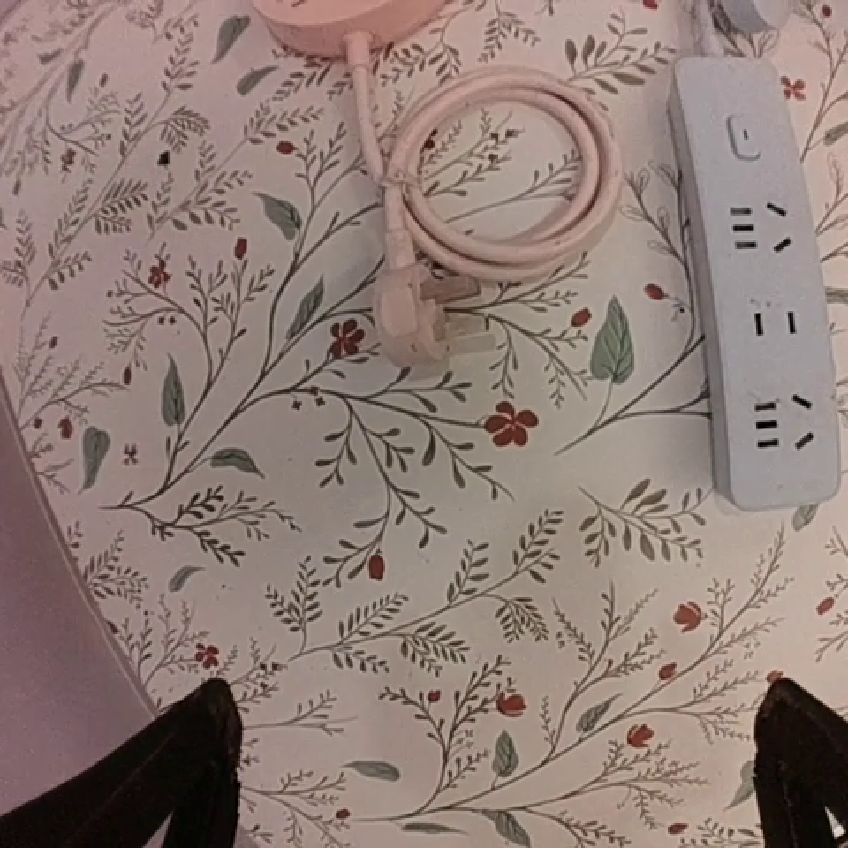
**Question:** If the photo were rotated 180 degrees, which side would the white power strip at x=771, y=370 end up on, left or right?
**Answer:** left

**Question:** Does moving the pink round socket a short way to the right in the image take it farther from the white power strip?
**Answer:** no

